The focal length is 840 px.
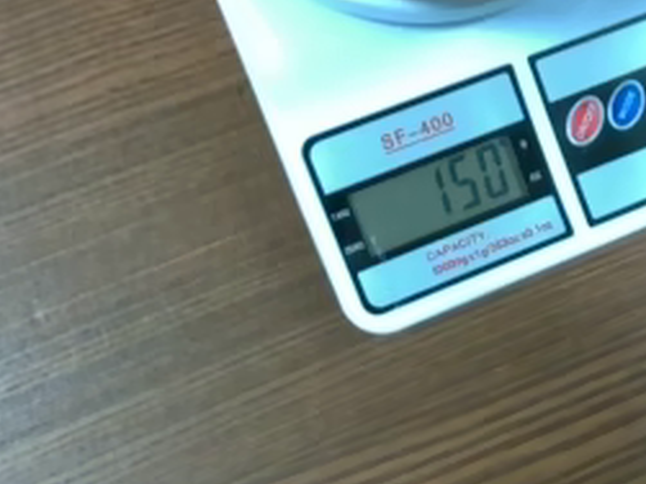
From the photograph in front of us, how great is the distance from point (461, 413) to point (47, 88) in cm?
16.2

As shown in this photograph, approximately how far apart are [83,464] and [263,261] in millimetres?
80

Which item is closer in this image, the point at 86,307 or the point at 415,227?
the point at 415,227

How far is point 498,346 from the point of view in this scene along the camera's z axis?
262 mm

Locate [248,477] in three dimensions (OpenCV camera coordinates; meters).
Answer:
(-0.022, 0.072, 0.262)

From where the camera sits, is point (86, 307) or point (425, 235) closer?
point (425, 235)

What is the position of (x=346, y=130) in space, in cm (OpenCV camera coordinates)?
(0.8, -3.3, 24.9)

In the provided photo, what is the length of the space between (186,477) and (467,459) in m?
0.086

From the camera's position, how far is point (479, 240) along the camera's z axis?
24.9cm

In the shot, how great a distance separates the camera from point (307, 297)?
266mm

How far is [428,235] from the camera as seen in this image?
0.816ft

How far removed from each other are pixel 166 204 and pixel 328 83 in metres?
0.064

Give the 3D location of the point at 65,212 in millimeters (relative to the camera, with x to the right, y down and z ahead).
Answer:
(-76, -9, 272)

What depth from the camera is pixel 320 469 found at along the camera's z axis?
26.2 centimetres

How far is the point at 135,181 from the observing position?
27.1 centimetres

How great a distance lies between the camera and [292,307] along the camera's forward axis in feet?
0.873

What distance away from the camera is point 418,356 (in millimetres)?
263

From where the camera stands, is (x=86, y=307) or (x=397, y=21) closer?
(x=397, y=21)

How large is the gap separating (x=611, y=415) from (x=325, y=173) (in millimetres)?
120

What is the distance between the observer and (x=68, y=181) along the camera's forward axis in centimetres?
27.2

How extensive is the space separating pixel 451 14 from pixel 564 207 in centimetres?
6.7
